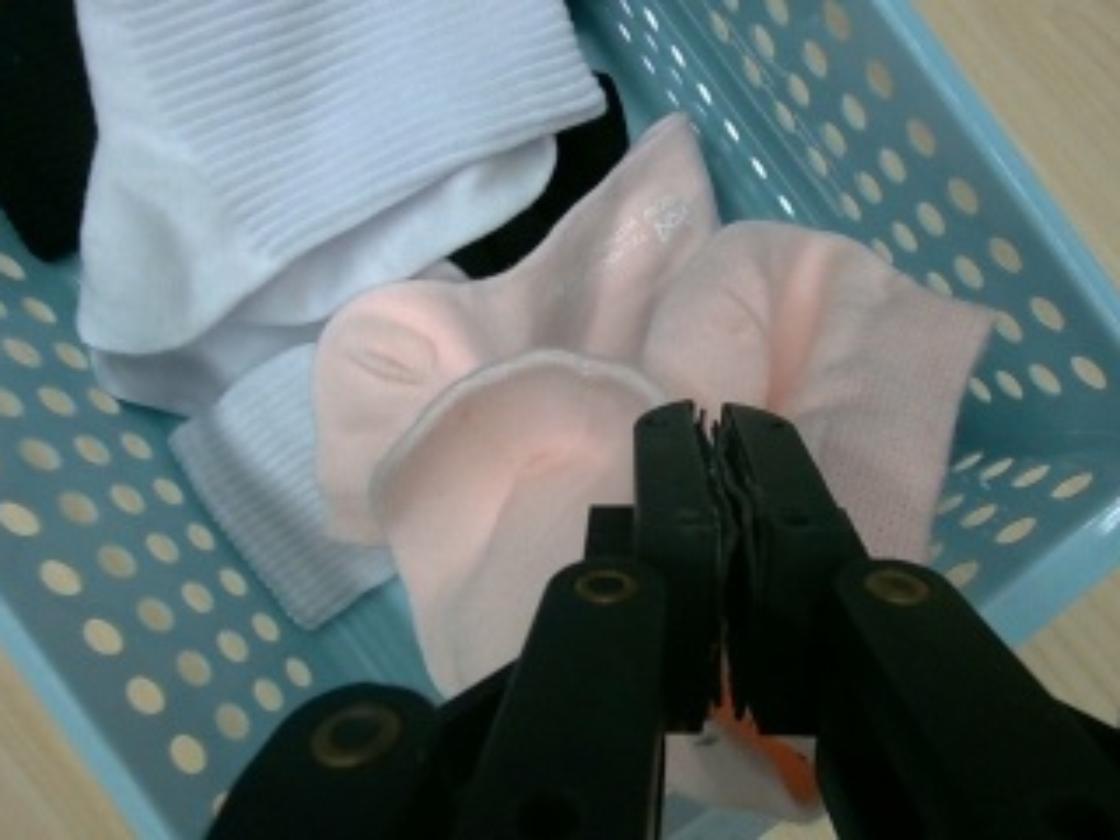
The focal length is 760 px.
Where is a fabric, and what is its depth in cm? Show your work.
Pixel: (327, 134)
Edge pixels: (89, 203), (526, 203)
Apparent span = 526 − 89 = 437 px
Real span ≈ 10.1 cm
Depth = focal length × real span / apparent span = 760 × 10.1 / 437 = 17.6 cm
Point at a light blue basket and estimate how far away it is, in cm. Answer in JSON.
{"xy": [859, 148], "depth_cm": 18.1}
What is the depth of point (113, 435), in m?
0.196
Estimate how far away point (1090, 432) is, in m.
0.165
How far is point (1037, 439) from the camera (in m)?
0.184
